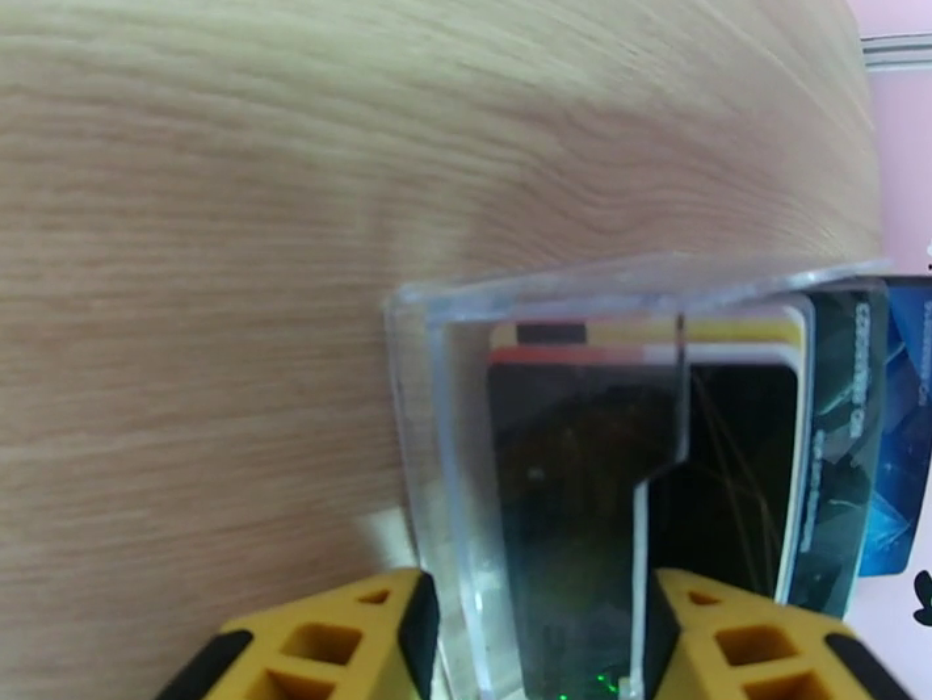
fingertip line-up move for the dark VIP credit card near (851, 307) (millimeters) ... 58 right, then 45 up
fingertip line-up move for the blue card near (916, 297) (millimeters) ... 93 right, then 39 up
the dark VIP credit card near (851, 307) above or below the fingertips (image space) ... above
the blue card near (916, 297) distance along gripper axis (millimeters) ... 41
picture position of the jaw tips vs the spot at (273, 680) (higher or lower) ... higher
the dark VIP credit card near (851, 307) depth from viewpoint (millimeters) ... 90
